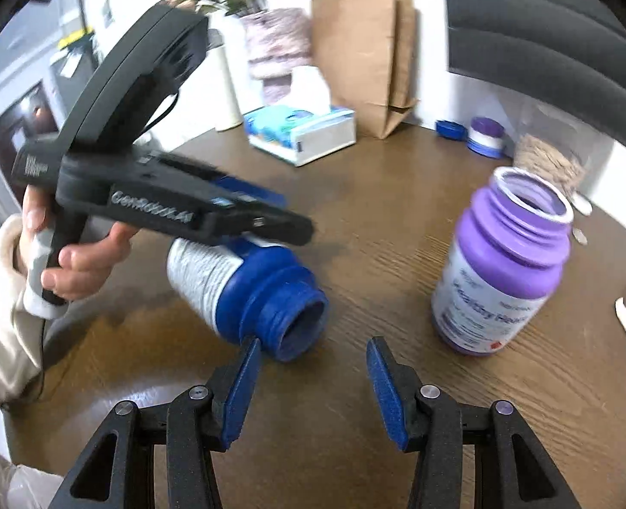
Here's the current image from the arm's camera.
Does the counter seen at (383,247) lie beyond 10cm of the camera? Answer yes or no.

yes

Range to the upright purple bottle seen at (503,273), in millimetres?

90mm

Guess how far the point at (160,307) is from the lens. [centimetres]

19.3cm

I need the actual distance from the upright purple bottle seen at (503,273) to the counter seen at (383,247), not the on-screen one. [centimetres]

12.0cm

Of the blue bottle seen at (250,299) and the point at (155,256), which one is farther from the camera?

the point at (155,256)

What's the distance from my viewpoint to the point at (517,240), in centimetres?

8.3cm

